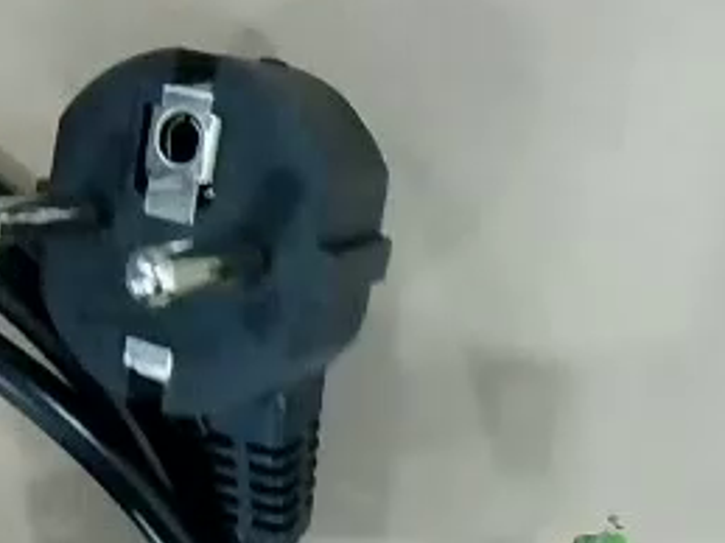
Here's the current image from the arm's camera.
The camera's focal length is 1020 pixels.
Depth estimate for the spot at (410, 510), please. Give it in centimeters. roughly 15.7 cm
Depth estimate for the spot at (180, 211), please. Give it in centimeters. roughly 9.8 cm
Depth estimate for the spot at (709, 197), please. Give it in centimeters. roughly 14.2 cm
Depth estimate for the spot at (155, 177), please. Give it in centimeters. roughly 9.8 cm
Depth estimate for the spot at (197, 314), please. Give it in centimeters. roughly 9.9 cm
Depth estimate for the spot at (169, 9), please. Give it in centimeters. roughly 12.3 cm
